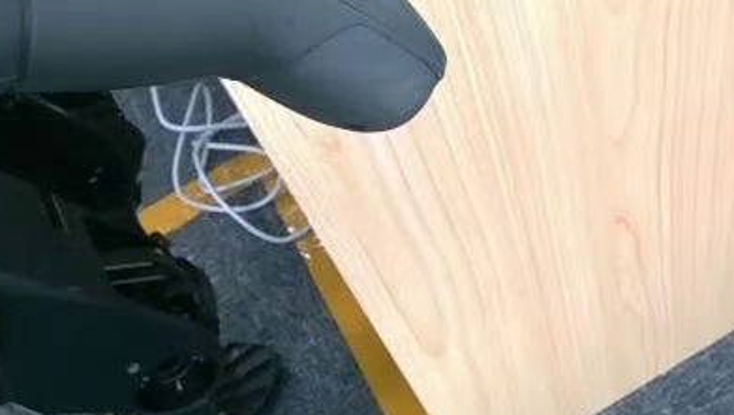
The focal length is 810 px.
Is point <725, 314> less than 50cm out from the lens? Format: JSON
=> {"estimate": false}
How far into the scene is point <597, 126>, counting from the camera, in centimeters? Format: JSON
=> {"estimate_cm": 46.2}
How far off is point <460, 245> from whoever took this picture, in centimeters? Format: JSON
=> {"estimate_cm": 48.1}
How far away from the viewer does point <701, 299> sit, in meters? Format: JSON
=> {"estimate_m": 0.665}
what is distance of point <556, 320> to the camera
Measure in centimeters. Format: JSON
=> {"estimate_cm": 58.6}
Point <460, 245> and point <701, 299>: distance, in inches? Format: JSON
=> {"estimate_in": 11.8}
